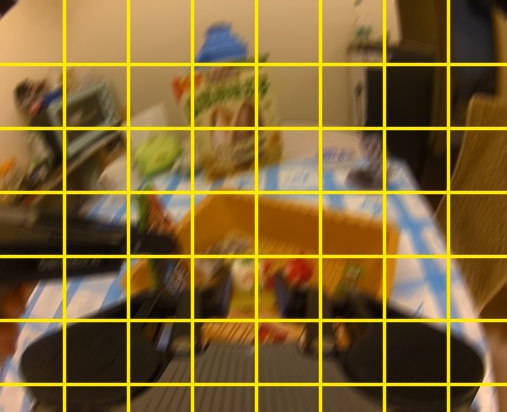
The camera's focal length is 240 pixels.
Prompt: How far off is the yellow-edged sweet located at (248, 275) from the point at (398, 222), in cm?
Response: 30.3

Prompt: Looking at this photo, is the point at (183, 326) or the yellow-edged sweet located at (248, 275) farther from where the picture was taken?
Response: yellow-edged sweet located at (248, 275)

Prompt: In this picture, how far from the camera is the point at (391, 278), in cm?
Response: 19.6

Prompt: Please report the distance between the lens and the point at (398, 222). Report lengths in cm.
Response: 33.1

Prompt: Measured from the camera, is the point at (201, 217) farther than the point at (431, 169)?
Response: no

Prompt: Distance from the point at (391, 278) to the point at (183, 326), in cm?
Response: 20.4

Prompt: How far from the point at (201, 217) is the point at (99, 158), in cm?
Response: 103.9

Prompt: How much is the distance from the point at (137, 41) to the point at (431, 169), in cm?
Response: 249.3

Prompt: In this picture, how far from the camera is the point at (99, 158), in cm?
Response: 101.4

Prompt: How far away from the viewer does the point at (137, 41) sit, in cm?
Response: 86.8

